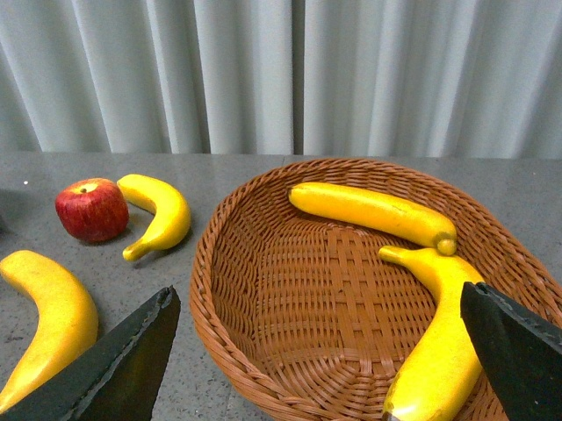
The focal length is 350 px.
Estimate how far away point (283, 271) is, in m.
0.330
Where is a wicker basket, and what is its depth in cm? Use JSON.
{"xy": [309, 322], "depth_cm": 27.7}
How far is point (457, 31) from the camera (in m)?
0.523
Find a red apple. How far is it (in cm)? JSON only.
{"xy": [92, 210], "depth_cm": 36.5}
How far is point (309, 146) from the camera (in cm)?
64.1
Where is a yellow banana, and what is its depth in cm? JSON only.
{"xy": [67, 328], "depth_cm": 24.4}
